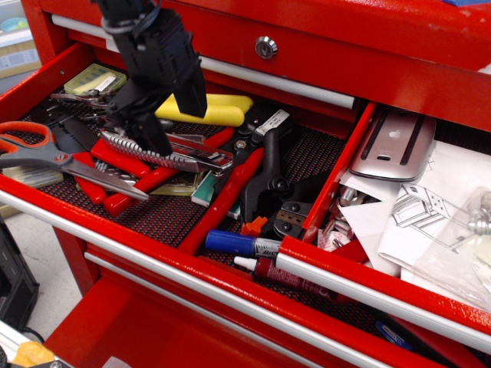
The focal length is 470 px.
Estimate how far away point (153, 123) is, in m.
0.349
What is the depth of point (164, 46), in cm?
30.8
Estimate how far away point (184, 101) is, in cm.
40.8
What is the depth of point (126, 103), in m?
0.330
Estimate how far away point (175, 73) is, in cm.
32.4
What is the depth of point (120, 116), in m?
0.335
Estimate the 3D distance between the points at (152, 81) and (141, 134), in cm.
4.1
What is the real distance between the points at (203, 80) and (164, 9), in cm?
8.1
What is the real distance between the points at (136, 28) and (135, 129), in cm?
7.5
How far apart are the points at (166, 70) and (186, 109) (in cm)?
9.4
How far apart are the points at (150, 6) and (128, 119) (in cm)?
8.2
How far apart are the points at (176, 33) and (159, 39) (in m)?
0.016
